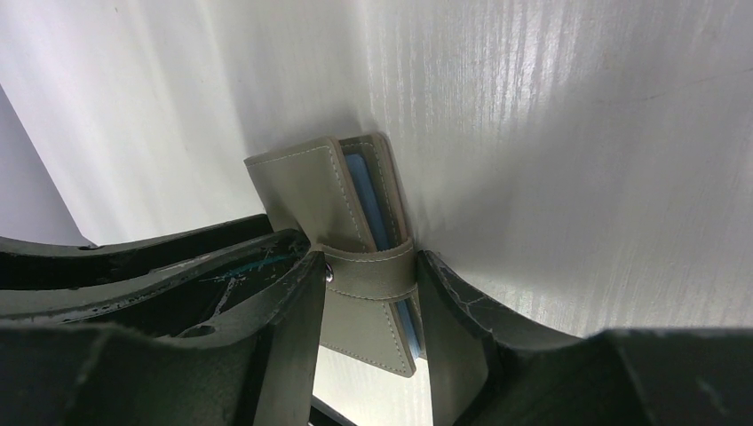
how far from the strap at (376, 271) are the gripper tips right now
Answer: I'd put it at 0.4 inches.
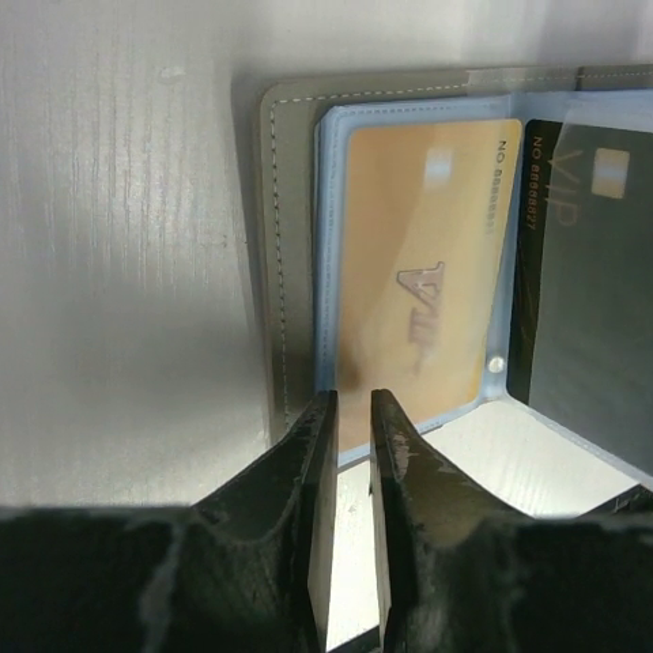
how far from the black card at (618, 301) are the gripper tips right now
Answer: I'd put it at 2.8 inches.
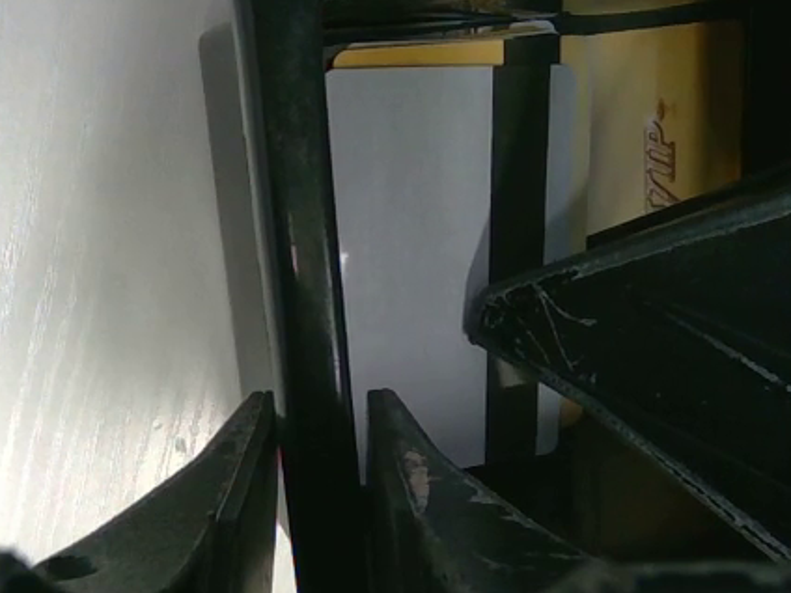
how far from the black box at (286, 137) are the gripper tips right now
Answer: I'd put it at 2.4 inches.
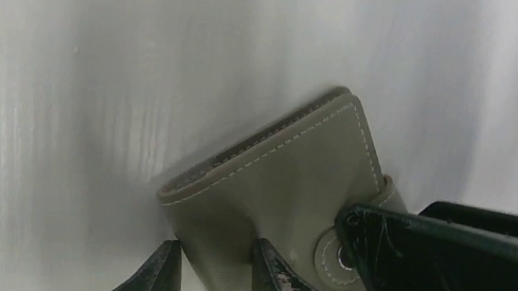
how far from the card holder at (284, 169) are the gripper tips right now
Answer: I'd put it at 1.3 inches.
